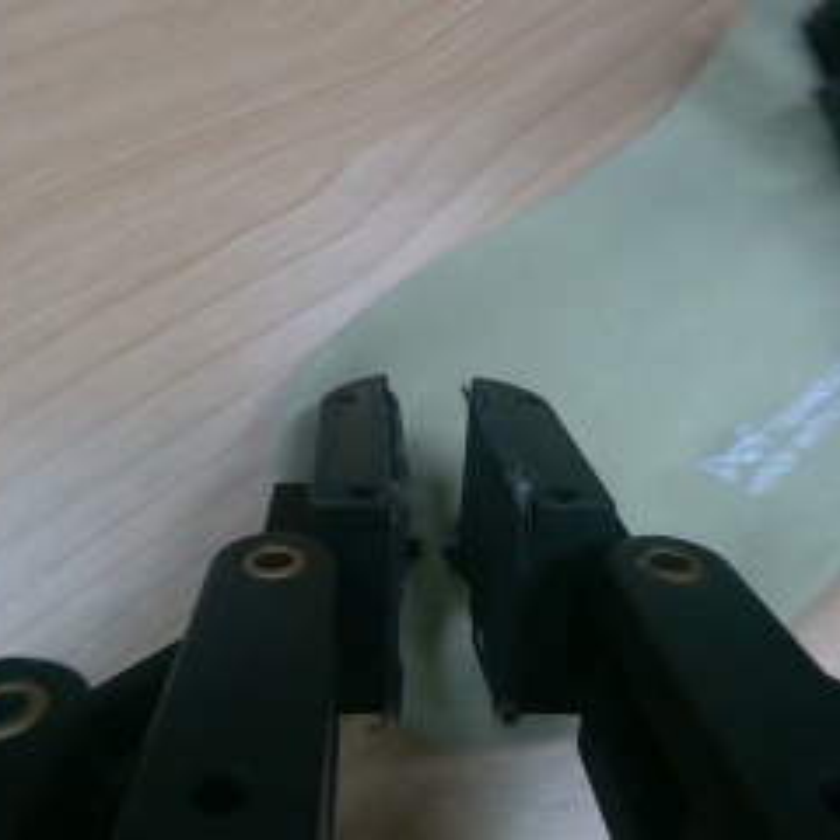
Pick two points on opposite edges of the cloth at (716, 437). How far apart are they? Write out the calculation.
Actual span ≈ 7.5 cm
Endpoints: (538, 211), (828, 579)
Apparent span = sqrt((828 - 538)^2 + (579 - 211)^2) = 469 px
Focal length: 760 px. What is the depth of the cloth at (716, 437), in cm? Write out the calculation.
Distance from the camera = focal length * actual span / apparent span = 760 * 7.5 / 469 = 12.2 cm
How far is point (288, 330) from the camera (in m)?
0.127
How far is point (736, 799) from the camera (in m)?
0.048
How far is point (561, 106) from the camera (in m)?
0.157
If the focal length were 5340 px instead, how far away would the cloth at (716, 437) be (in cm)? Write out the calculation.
Distance from the camera = focal length * actual span / apparent span = 5340 * 7.5 / 469 = 85.4 cm
